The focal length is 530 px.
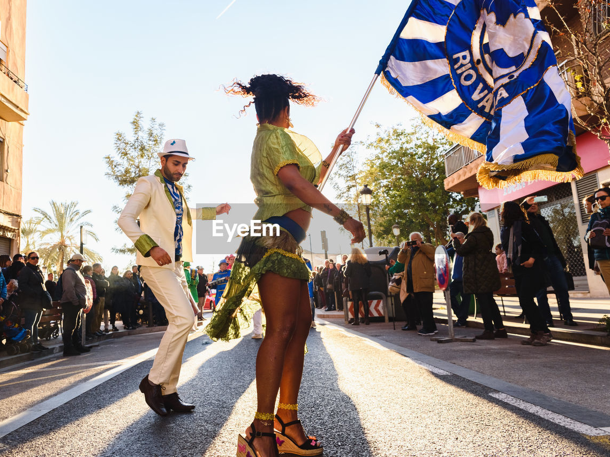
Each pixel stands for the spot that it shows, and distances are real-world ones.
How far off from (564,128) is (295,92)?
13.4 ft

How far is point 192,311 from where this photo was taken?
3957mm

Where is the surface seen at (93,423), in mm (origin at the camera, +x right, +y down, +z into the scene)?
(-1466, 1352, 3663)

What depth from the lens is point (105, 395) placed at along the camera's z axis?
187 inches

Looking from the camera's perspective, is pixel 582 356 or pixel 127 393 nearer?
pixel 127 393

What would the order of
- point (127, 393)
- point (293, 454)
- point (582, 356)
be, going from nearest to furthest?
point (293, 454)
point (127, 393)
point (582, 356)

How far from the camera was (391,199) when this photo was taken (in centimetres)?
3316

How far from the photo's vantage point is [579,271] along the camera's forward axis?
711 inches

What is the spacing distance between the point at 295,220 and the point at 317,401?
1.82 meters

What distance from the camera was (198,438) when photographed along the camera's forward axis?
3083 mm

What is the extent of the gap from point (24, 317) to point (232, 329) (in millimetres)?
8594

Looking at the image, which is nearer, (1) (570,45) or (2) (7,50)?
(1) (570,45)

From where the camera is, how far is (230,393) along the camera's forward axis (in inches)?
179

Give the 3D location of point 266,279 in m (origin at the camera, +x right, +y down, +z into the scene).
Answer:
(-0.20, 0.26, 2.71)

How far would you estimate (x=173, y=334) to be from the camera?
12.5 feet

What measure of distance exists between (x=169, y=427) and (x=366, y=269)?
31.4ft

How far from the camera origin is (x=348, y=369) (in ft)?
18.7

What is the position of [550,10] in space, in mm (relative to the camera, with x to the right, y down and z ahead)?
(7381, -6553, 16033)

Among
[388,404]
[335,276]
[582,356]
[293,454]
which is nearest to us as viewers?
[293,454]

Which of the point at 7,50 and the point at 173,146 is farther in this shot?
the point at 7,50

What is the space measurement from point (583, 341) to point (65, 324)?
872cm

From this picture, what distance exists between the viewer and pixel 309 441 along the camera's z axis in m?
2.63

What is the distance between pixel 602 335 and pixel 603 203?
175 centimetres
